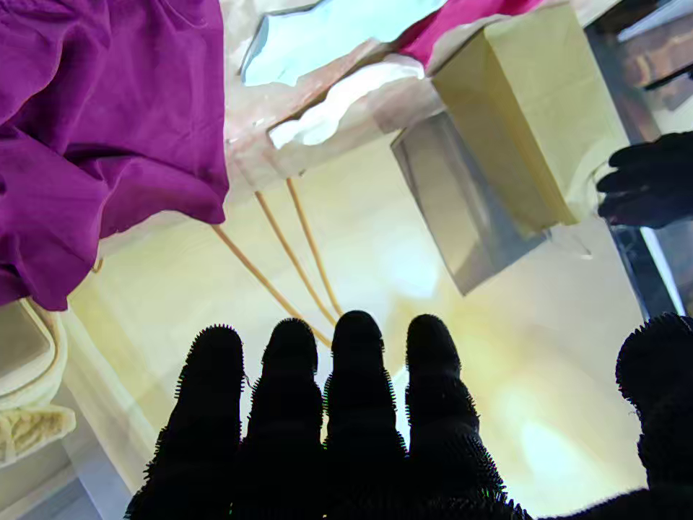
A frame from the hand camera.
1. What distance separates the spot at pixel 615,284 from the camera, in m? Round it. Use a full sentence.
From the lens, the spot at pixel 615,284 is about 1.11 m away.
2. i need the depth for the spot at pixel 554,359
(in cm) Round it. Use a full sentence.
The camera is separated from the spot at pixel 554,359 by 97 cm.
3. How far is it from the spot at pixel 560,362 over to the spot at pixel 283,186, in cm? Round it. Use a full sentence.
The direct distance between the spot at pixel 560,362 and the spot at pixel 283,186 works out to 81 cm.
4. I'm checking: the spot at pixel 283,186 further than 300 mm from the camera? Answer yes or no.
yes
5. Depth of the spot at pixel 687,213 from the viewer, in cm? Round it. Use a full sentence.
Measured from the camera, the spot at pixel 687,213 is 26 cm away.
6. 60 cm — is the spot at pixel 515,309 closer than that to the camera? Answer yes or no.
no
